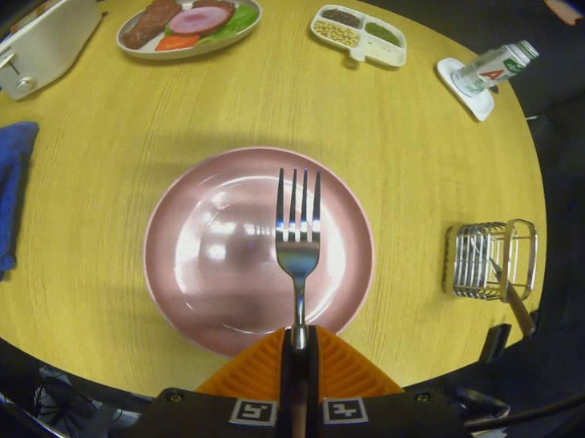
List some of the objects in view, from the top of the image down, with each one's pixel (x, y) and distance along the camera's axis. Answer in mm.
white divided tray: [374, 49], 298 mm
white coaster: [482, 104], 358 mm
metal wire basket: [482, 259], 258 mm
pink plate: [212, 271], 216 mm

